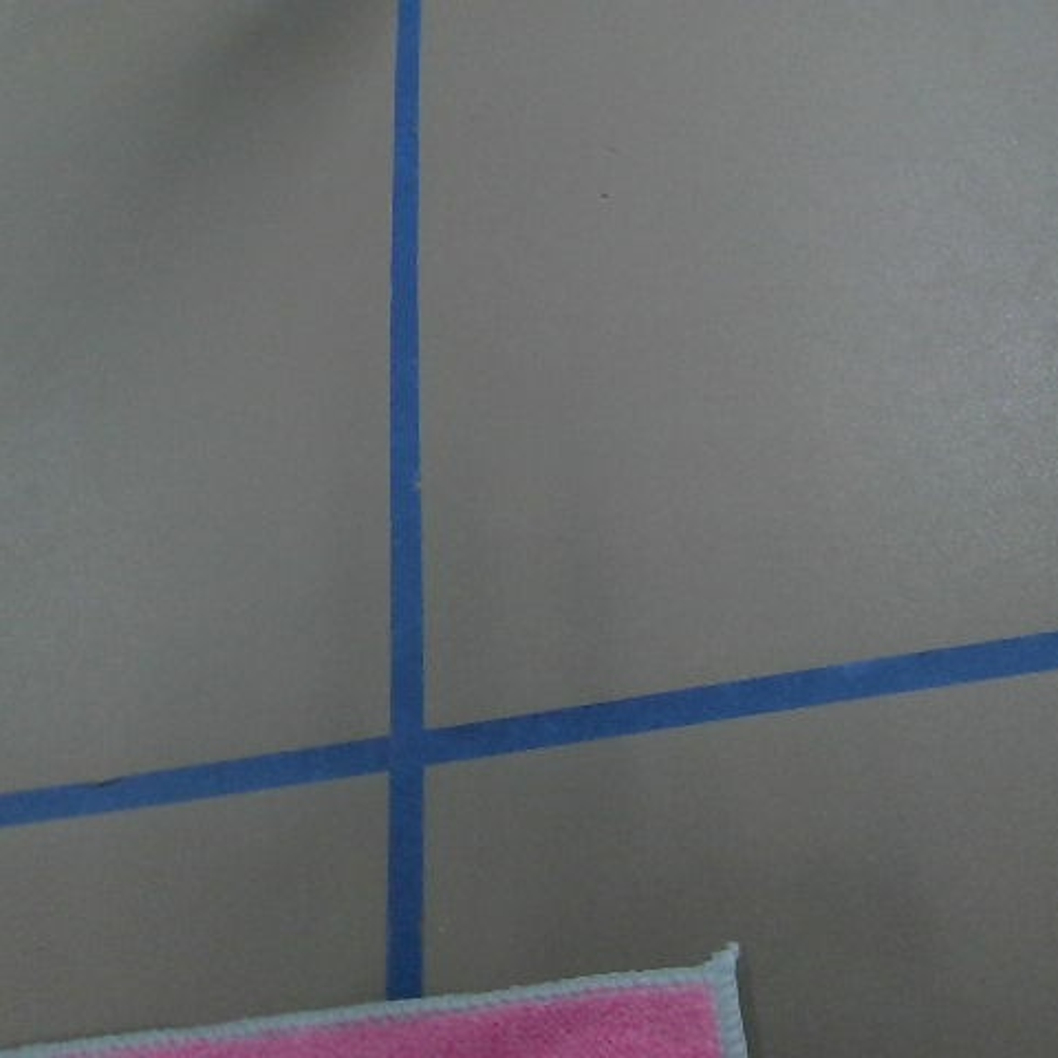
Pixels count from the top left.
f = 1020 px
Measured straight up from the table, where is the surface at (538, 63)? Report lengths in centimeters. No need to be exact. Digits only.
0
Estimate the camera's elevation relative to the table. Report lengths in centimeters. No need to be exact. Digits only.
27
